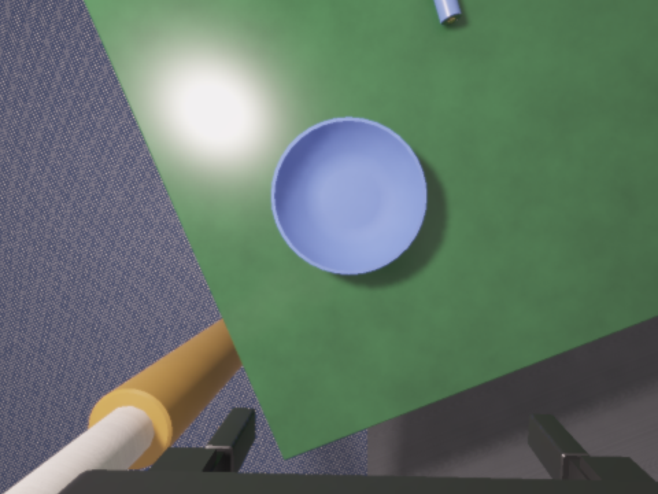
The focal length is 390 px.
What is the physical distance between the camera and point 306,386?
0.440 metres

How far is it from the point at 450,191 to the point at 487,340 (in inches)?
6.60

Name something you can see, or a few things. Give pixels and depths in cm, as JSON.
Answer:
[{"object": "bowl", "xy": [348, 195], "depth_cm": 41.7}]

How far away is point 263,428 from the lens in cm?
119.5

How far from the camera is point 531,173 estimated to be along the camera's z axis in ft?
1.308

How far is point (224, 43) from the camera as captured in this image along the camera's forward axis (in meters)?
0.425

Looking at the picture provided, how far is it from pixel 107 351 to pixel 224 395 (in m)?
0.364

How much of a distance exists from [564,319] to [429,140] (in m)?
0.241

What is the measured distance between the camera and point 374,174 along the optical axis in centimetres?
41.2

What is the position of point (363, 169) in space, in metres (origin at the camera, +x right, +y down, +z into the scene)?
(0.038, -0.081, 0.413)

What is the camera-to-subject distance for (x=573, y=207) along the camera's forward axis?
39.6 centimetres

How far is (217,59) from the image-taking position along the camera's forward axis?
0.427m

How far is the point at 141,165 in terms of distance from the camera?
1.180 meters

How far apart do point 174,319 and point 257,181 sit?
35.34 inches

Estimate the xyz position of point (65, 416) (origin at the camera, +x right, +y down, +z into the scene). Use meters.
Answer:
(-0.776, 0.504, 1.257)
